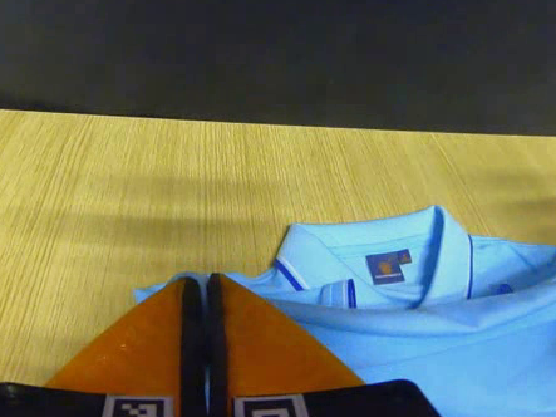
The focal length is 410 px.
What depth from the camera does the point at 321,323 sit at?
255mm

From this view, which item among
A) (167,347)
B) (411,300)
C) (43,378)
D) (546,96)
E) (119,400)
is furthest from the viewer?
(546,96)

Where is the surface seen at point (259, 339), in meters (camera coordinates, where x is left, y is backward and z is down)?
(0.004, -0.112, 0.044)

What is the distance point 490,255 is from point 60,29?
0.46 m

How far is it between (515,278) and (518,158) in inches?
8.79

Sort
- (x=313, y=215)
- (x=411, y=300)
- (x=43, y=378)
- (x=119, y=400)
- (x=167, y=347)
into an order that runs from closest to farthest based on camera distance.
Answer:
(x=119, y=400) → (x=167, y=347) → (x=43, y=378) → (x=411, y=300) → (x=313, y=215)

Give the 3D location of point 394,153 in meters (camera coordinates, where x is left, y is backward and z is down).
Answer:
(-0.130, -0.427, -0.062)

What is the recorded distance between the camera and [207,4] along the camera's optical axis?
0.28 m

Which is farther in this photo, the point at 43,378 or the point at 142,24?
the point at 142,24

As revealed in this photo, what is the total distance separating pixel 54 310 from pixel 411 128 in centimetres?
42.0

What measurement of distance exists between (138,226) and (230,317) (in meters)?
0.21

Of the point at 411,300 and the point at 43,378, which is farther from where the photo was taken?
the point at 411,300

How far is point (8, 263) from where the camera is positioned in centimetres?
25.3

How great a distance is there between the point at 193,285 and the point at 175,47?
0.27 m

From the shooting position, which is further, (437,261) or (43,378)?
(437,261)

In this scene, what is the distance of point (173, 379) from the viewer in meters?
0.09

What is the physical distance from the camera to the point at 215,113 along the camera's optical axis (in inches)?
15.66

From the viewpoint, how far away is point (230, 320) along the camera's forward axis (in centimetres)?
12.1

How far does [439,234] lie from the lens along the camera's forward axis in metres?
0.34

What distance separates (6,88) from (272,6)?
11.51 inches

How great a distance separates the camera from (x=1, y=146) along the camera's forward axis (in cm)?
32.7

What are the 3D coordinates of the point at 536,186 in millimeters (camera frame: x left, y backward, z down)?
(-324, -426, -8)

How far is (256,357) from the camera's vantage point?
102mm
